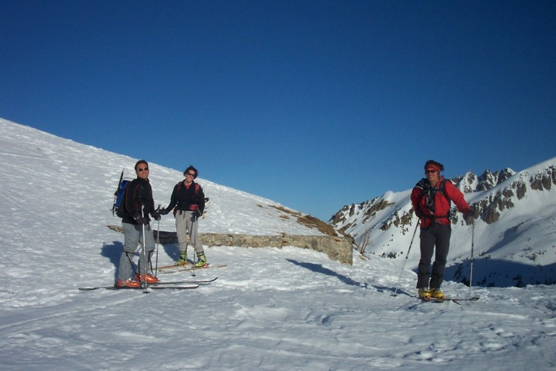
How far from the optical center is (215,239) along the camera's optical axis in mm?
13172

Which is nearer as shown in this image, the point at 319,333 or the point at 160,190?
the point at 319,333

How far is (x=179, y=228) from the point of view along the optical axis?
33.2ft

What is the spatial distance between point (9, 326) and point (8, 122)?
2824 cm

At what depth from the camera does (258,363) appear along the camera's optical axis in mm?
3939

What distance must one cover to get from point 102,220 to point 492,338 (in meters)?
11.8

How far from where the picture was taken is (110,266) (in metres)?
9.06

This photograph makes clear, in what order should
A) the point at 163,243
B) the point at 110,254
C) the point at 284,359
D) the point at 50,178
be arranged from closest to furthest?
the point at 284,359 → the point at 110,254 → the point at 163,243 → the point at 50,178

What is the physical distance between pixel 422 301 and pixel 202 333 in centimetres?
407

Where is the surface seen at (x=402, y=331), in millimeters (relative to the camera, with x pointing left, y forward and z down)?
(-1598, 5184, 1870)

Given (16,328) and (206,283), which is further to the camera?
(206,283)

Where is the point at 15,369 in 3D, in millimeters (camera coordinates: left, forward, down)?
(2297, 3543, 1612)

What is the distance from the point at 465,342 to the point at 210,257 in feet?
27.4

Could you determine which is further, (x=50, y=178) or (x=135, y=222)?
(x=50, y=178)

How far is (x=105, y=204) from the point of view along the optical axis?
15367 mm

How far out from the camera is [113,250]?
10477mm

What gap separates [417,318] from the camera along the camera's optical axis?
584 cm

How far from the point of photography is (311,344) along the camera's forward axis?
4.61 meters

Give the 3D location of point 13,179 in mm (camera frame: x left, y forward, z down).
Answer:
(9766, 14945, -205)

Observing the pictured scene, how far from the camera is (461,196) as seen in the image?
6930 mm

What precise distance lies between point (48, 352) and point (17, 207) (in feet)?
31.9

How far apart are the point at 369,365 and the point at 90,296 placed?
15.7 feet

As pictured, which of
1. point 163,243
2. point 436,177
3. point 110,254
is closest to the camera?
point 436,177
